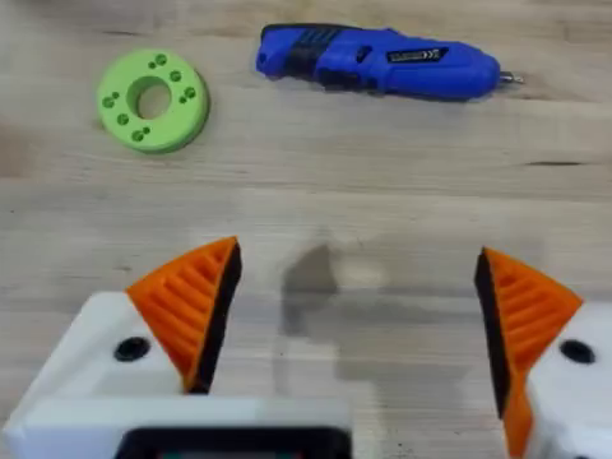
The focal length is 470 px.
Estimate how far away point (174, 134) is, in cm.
39.6
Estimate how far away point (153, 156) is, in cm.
41.4
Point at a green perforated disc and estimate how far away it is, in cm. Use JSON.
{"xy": [151, 68], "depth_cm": 40.2}
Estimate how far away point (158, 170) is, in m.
0.41
